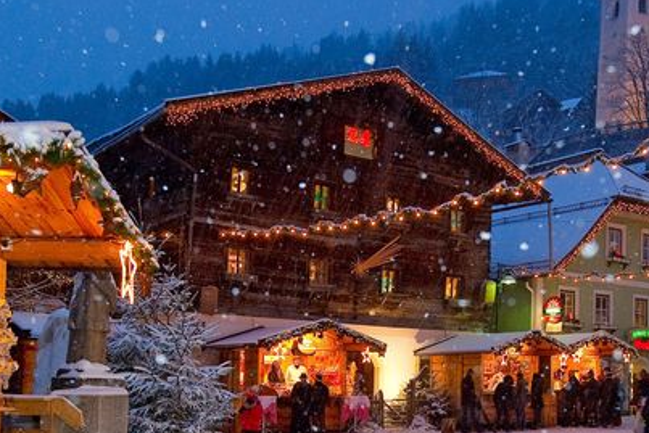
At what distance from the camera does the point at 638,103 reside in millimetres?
68193

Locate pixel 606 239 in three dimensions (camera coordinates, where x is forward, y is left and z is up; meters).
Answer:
(37.39, -10.13, -0.81)

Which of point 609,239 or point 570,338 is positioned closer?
point 570,338

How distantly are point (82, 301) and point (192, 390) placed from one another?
180 centimetres

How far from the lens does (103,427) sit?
1035 centimetres

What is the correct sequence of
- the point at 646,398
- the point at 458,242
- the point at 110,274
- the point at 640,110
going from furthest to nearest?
the point at 640,110, the point at 458,242, the point at 646,398, the point at 110,274

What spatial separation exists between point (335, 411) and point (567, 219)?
1579 centimetres

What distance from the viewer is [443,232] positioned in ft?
110

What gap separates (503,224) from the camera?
3944 cm

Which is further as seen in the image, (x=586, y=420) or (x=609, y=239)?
(x=609, y=239)

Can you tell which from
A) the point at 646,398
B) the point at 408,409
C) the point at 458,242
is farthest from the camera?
the point at 458,242

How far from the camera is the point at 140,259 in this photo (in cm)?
1097

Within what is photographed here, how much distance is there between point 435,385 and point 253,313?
579cm

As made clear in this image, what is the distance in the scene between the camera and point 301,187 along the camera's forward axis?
3008cm

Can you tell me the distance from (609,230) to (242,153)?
1541cm

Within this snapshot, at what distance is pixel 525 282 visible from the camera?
35.5m

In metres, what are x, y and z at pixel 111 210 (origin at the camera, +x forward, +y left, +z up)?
(8.89, 1.78, 0.06)

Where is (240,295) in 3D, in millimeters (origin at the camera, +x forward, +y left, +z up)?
(28625, 2266, -2138)

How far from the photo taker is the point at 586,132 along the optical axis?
235 feet

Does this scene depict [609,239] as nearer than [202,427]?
No

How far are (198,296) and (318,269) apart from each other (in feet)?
14.6

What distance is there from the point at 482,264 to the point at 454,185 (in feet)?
9.45

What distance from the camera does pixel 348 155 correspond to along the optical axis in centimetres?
3118
